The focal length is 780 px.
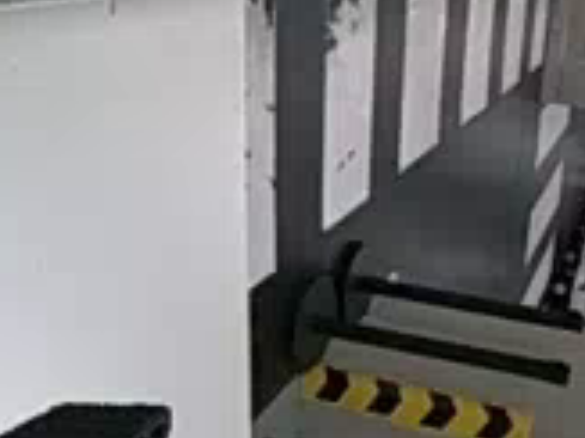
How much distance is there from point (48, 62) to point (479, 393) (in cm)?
242.8

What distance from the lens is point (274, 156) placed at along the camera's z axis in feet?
7.520

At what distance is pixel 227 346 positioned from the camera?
0.656m

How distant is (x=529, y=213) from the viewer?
22.470ft

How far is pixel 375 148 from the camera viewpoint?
3000 millimetres

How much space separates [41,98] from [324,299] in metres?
2.325

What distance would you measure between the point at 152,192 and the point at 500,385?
2.352 metres

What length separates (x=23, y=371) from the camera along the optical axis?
462mm

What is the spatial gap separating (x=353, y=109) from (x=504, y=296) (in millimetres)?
3942

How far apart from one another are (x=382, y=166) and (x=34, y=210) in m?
2.726

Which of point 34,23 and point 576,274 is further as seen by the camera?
point 576,274

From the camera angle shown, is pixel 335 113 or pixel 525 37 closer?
pixel 335 113

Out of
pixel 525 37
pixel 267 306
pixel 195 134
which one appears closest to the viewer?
pixel 195 134

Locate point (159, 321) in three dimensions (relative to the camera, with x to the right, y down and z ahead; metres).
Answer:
(-0.086, 0.069, 0.567)

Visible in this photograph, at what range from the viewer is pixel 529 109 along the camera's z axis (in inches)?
234.12

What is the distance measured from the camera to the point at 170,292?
1.877 feet

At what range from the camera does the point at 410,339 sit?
2.520 metres

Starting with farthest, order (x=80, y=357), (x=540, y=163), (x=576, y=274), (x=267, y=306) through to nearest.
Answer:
1. (x=576, y=274)
2. (x=540, y=163)
3. (x=267, y=306)
4. (x=80, y=357)

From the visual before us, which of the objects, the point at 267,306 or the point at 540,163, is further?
the point at 540,163

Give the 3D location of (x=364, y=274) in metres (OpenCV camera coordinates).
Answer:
(0.289, 0.217, 3.073)

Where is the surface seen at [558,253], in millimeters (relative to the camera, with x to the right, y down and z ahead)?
(3340, 445, 9445)

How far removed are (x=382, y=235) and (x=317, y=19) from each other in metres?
1.150

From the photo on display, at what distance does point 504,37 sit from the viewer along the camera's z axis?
4632 mm
